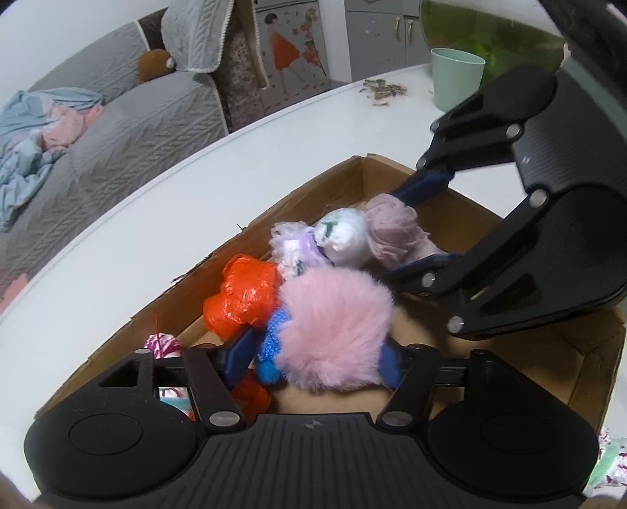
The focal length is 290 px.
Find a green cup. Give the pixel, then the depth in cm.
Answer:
(456, 76), 27.2 cm

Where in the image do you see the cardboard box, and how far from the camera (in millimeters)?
(364,165), 201 millimeters

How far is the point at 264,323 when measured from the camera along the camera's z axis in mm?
150

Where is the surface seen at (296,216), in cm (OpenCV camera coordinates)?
(-1.2, -3.4, 19.2)

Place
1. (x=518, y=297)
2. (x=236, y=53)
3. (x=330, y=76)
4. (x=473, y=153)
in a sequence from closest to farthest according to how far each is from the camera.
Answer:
(x=518, y=297) → (x=473, y=153) → (x=236, y=53) → (x=330, y=76)

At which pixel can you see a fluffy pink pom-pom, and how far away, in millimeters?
[332, 329], 124 millimeters

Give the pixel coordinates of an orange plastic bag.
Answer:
(243, 298)

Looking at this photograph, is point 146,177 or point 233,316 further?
point 146,177

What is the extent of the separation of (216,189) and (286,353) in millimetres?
210

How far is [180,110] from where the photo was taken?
782 millimetres

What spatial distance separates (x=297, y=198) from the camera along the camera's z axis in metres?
0.187

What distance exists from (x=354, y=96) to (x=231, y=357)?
391 millimetres

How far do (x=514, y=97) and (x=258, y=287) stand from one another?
0.167 meters

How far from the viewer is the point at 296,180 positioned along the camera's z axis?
0.266 metres

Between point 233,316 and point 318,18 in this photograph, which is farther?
point 318,18

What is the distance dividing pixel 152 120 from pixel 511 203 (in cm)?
95.3

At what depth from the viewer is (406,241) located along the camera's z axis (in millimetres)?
141

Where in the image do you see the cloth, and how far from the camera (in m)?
(395,231), 0.138 m

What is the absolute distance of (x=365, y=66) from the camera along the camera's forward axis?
3.700 feet

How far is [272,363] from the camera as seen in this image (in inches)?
5.25

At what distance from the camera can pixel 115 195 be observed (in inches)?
30.83

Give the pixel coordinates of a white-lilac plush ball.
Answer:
(340, 235)

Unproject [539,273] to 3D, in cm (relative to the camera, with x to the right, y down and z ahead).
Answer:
(7.7, 0.2, 7.9)
